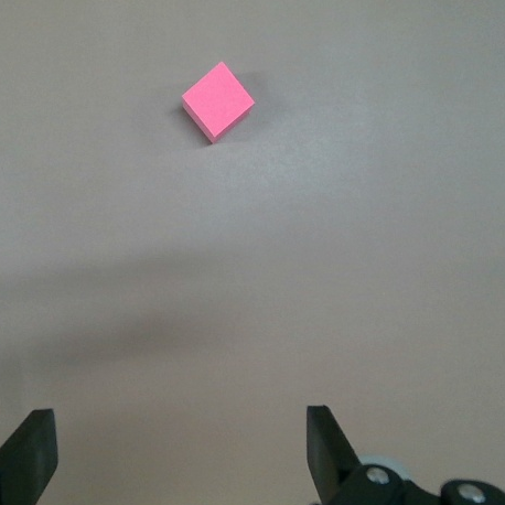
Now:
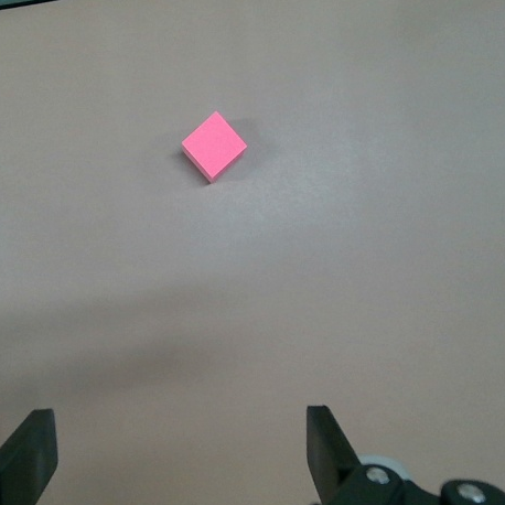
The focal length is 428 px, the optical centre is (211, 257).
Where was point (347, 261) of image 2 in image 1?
[357, 234]
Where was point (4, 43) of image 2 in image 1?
out of view
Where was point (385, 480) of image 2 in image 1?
on the gripper
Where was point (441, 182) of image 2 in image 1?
[462, 151]
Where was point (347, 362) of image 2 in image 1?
[351, 340]
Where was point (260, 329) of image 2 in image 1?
[261, 303]
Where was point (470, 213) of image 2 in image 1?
[490, 186]
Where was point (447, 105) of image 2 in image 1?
[474, 65]
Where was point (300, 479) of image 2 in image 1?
[296, 458]
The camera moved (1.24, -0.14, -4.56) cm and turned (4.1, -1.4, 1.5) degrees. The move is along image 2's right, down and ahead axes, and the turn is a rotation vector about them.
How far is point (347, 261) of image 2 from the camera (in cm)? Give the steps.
Match in image 1: (357, 234)
Lens distortion: small
Without the rotation = (357, 234) rotated by (-4.1, 1.4, -1.5) degrees = (368, 261)
Parallax in x = 368 − 347 = 21 px
Pixels from centre = 368 − 211 = 157 px
Depth = (focal length × move right − pixels from centre × move ahead) ÷ parallax = (428 × 1.24 − 157 × (-4.56)) ÷ 21 = (530.72 − (-715.92)) ÷ 21 = 1246.64 ÷ 21 = 59.4 cm
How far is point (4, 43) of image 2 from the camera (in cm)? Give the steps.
Match in image 1: out of view, so can't triangulate
Estimated depth ≈ 58.0 cm
